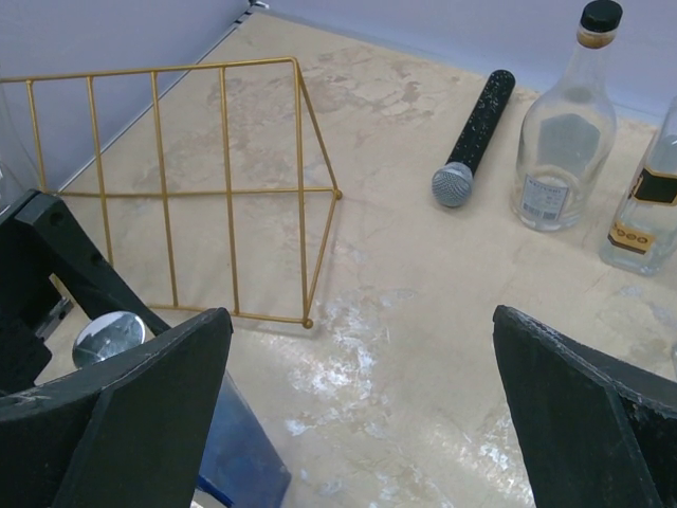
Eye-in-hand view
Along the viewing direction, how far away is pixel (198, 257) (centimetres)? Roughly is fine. about 63 centimetres
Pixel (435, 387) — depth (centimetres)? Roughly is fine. about 47 centimetres
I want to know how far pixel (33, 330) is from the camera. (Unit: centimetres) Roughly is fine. about 28 centimetres
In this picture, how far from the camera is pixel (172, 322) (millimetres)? about 582 millimetres
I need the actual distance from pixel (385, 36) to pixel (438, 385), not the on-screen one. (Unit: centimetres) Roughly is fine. about 59 centimetres
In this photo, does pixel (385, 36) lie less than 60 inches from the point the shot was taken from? yes
